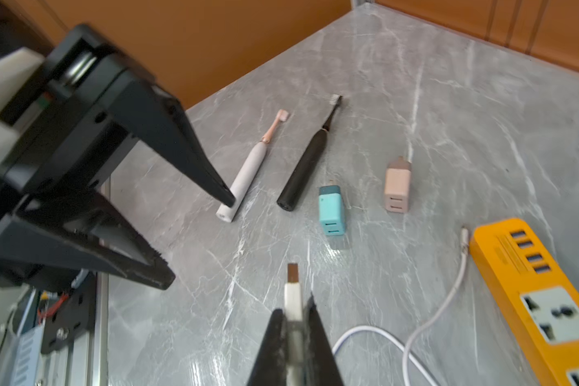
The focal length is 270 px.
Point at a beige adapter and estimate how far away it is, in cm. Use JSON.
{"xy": [397, 174], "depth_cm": 31.9}
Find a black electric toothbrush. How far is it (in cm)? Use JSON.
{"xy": [299, 177], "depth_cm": 39.0}
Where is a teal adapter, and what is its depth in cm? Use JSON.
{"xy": [332, 206], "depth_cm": 32.1}
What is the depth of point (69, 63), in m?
0.123
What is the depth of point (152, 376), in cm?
30.7
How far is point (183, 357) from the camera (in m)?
0.308
